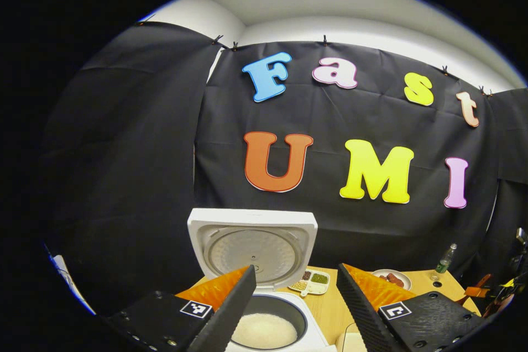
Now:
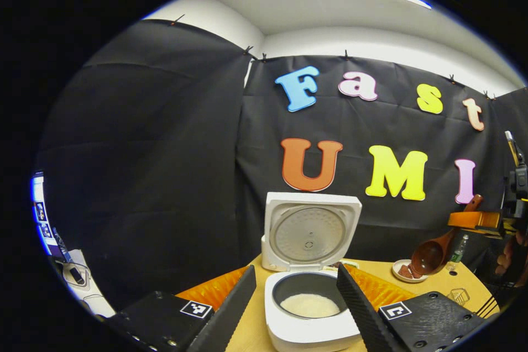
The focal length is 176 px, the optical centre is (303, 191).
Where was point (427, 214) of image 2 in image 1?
[412, 219]
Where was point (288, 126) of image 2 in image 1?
[252, 118]
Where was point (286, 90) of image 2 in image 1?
[253, 78]
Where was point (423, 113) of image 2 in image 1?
[410, 104]
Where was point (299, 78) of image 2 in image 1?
[269, 65]
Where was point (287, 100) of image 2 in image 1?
[254, 90]
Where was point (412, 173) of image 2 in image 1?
[395, 172]
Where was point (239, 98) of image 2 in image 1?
[201, 90]
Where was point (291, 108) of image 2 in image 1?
[256, 98]
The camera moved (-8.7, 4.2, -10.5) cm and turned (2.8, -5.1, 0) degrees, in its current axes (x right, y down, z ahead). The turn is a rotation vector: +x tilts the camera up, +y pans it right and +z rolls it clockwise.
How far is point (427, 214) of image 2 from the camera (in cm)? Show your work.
In image 1: (412, 219)
Lens distortion: too large to triangulate
Depth by eye ~ 75.3 cm
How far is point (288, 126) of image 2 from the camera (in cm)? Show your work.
In image 1: (252, 118)
Lens distortion: too large to triangulate
Depth by eye ~ 85.8 cm
